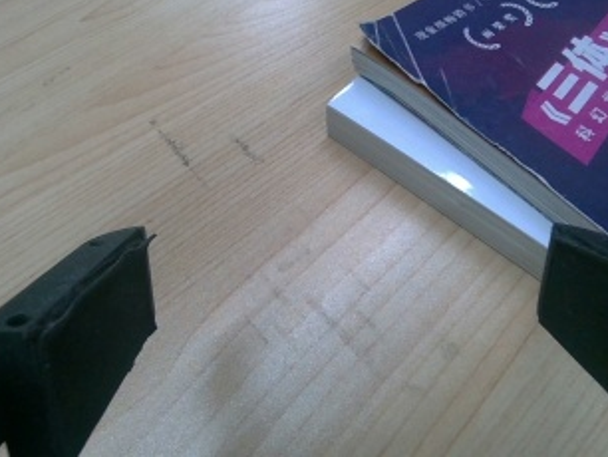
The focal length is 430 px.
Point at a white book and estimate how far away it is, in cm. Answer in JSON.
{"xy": [372, 124], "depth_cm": 14.7}
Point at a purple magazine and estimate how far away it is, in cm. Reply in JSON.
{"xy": [571, 64], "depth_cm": 14.4}
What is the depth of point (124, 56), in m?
0.20
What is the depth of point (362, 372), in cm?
12.7
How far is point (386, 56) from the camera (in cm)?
14.5
